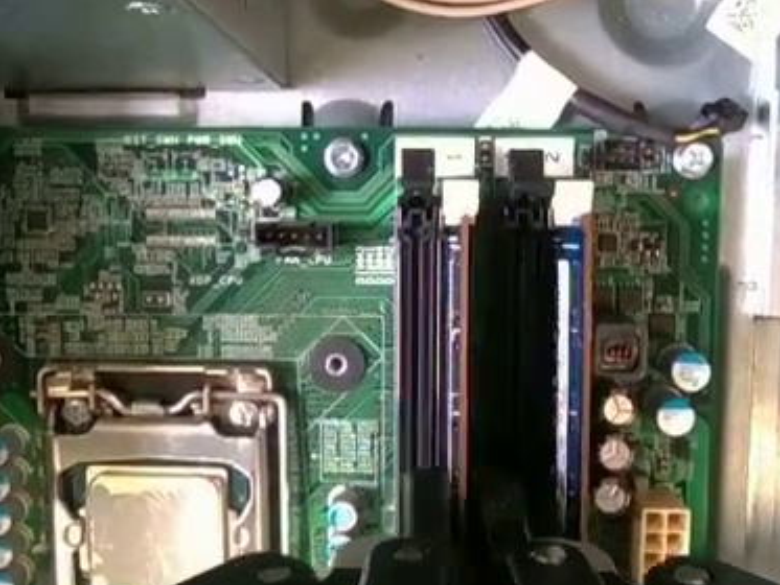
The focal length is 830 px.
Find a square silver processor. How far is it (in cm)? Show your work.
Position in the image: (157, 521)
Edge pixels: (86, 541), (228, 541)
Apparent size = 228 - 86 = 142 px
Actual size ≈ 3.1 cm
Distance from the camera = focal length · actual size / apparent size = 830 · 3.1 / 142 = 18.1 cm
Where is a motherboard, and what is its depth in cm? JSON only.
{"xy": [55, 370], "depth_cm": 17.3}
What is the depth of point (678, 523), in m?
0.168
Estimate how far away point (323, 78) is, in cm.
18.0
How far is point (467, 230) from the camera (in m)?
0.150
